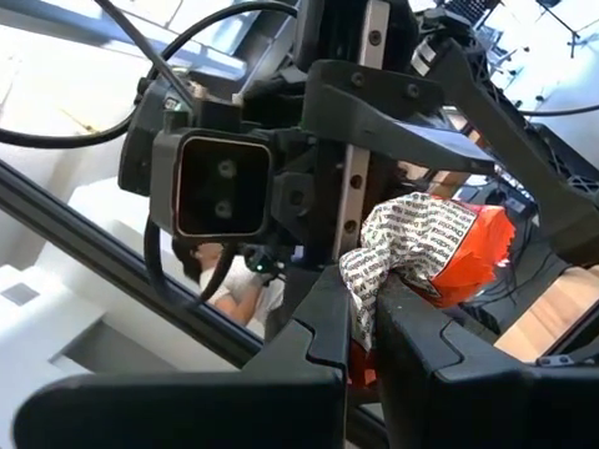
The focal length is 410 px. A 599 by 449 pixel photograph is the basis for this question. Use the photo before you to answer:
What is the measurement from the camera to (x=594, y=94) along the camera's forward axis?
8.535 ft

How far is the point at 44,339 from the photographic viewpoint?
265.6 cm

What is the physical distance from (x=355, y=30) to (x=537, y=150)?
12.96 inches

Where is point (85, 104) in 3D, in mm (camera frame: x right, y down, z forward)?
(-1408, -797, 2773)

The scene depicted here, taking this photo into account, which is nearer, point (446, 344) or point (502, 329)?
point (446, 344)

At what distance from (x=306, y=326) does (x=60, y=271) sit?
3.436 meters

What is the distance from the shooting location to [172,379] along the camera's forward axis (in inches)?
1.46

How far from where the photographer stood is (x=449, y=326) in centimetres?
7.0

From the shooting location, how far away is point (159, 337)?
3.023 metres

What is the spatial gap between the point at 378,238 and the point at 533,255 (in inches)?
77.37

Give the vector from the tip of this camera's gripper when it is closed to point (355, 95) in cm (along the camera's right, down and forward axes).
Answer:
(0.3, -6.8, 4.9)

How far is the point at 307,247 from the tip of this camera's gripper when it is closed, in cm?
8.0

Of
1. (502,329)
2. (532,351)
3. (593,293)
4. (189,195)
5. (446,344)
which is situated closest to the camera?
(446,344)

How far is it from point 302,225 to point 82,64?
2.974m

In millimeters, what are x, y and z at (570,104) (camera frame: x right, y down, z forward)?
(1965, -872, 2771)

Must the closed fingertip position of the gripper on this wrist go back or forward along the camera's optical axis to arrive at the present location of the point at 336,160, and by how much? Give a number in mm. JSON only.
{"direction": "forward", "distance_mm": 72}

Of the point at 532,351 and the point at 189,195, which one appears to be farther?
the point at 532,351

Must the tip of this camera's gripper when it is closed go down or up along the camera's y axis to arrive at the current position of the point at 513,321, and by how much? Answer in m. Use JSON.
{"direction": "down", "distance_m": 0.377}

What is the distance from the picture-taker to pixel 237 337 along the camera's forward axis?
490mm

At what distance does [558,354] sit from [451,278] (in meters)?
0.511

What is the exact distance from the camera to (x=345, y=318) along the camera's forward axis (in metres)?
0.076

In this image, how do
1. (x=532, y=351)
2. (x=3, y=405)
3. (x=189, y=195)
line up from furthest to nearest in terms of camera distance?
(x=3, y=405) → (x=532, y=351) → (x=189, y=195)

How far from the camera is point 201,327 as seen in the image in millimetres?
495

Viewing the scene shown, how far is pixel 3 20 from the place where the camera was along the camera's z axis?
6.792 ft

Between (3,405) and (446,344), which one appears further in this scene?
(3,405)

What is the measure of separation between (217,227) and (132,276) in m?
0.353

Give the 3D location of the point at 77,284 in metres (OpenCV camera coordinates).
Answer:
(-1.589, 0.436, 3.038)
